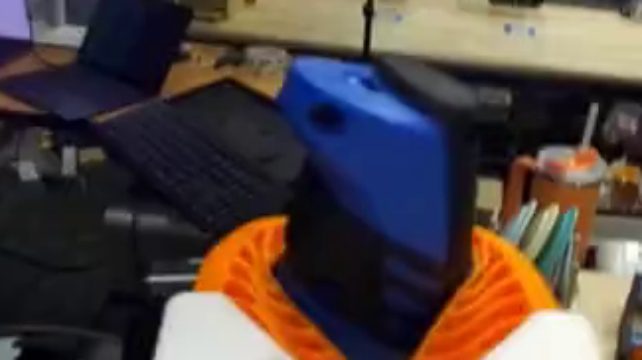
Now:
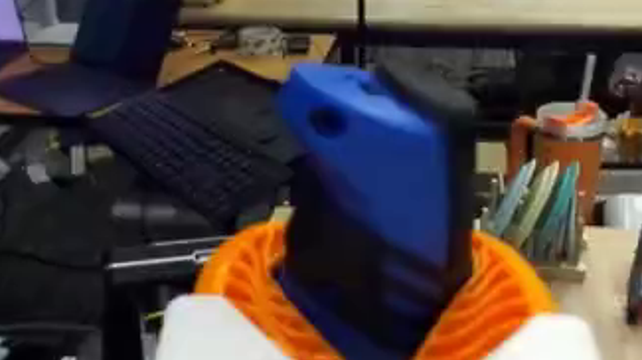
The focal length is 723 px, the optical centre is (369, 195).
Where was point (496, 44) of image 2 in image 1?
[496, 83]
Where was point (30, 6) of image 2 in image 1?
[40, 7]
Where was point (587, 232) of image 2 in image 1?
[581, 276]
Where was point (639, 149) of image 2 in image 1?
[631, 198]
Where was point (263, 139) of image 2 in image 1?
[266, 158]
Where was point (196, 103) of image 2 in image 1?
[201, 117]
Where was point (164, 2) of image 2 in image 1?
[176, 16]
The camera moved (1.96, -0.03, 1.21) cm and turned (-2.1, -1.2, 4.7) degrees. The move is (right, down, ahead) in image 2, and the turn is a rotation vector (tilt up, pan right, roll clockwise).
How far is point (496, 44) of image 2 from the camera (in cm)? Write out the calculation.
In image 1: (496, 83)
Lens distortion: small
Without the rotation = (496, 83) rotated by (2.1, 1.2, -4.7) degrees = (502, 44)
Disparity in x = 502 - 496 = 6 px, too small to triangulate
Depth by eye: about 245.2 cm
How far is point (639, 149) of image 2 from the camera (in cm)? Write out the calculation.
In image 1: (631, 198)
Lens distortion: small
Without the rotation = (631, 198) rotated by (2.1, 1.2, -4.7) degrees = (647, 149)
Disparity in x = 647 - 639 = 8 px, too small to triangulate
Depth by eye: about 146.2 cm
